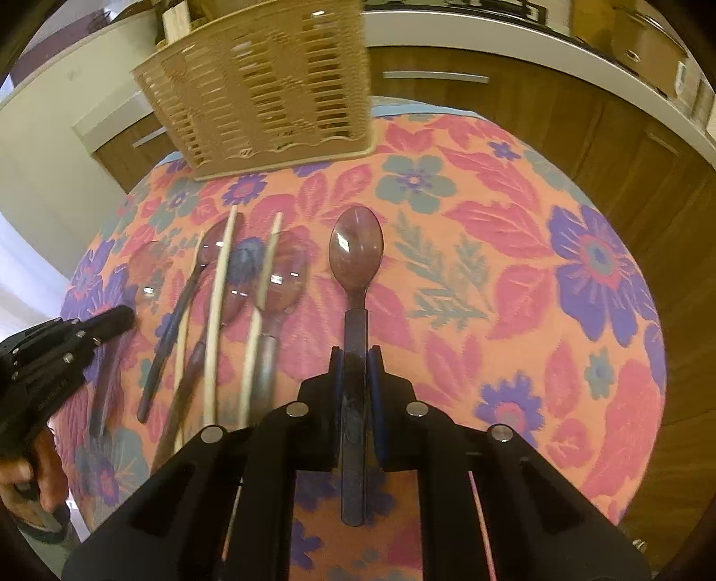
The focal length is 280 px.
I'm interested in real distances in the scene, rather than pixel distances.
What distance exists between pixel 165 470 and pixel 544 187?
0.903ft

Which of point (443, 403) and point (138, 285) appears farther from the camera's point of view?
point (138, 285)

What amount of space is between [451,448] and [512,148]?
25.1 centimetres

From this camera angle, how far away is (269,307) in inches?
6.08

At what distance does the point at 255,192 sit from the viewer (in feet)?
0.673

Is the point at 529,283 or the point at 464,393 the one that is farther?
the point at 529,283

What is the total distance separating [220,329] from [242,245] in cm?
6.2

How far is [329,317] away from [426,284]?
0.056m

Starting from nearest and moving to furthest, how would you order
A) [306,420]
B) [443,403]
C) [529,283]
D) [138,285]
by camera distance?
[306,420] → [443,403] → [529,283] → [138,285]

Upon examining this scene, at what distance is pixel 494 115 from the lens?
1.032 ft

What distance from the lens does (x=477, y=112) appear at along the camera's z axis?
315mm

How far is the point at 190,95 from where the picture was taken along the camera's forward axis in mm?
142

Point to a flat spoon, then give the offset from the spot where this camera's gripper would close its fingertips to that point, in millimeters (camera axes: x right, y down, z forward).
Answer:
(356, 255), offset (-1, -56, 21)

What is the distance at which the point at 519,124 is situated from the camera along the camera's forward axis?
1.040ft

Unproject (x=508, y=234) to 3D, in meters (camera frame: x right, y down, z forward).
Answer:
(0.099, -0.038, 0.159)

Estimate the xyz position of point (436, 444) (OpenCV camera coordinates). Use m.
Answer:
(0.021, 0.040, 0.062)

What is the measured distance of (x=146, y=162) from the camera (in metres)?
0.399

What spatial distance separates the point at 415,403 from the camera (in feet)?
0.260
